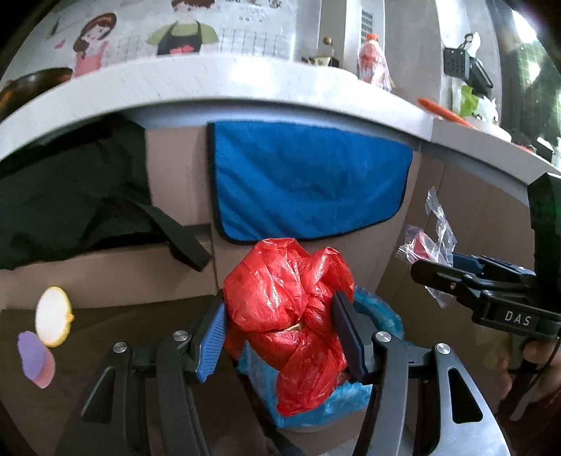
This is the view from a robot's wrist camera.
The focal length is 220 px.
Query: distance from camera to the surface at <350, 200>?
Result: ~0.331 m
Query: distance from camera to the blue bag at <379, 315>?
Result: ~0.313 m
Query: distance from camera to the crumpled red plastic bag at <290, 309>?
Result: ~0.100 m
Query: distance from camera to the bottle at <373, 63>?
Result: ~0.428 m
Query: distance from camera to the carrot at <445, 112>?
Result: ~0.258 m
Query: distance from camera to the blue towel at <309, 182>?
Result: ~0.285 m
